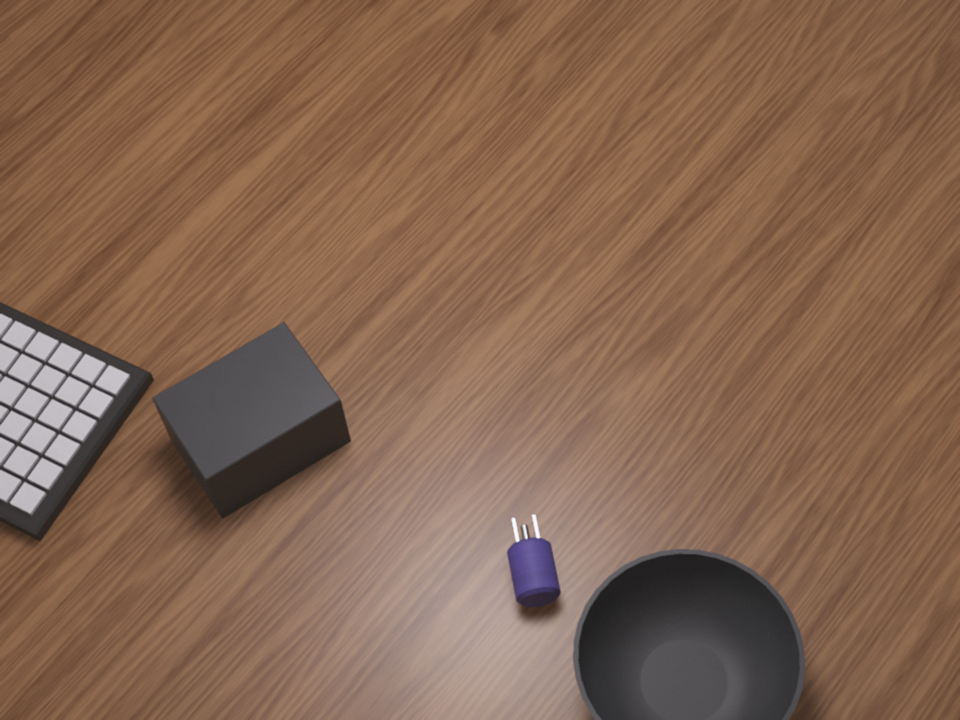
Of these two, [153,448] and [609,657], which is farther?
[153,448]

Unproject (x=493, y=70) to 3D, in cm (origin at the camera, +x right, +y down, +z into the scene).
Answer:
(1.0, -21.2, 123.4)

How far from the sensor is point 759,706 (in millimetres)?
973

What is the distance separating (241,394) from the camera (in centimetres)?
104.2

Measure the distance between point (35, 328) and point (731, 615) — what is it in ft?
1.622

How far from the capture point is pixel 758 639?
990 millimetres

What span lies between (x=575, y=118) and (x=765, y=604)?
0.401 meters

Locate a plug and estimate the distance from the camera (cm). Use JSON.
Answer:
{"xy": [533, 569], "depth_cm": 100.8}

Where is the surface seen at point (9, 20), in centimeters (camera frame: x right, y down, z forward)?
(-35.8, -25.8, 128.0)

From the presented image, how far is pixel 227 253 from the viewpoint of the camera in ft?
3.820

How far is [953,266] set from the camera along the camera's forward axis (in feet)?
3.712

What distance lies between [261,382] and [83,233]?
8.64 inches

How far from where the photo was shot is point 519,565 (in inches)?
39.86

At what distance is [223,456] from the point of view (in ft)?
3.351

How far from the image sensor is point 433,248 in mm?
1158

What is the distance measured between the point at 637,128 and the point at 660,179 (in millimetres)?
47

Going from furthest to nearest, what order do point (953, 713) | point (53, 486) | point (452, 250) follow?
1. point (452, 250)
2. point (53, 486)
3. point (953, 713)

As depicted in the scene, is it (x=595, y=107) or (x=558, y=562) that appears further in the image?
(x=595, y=107)
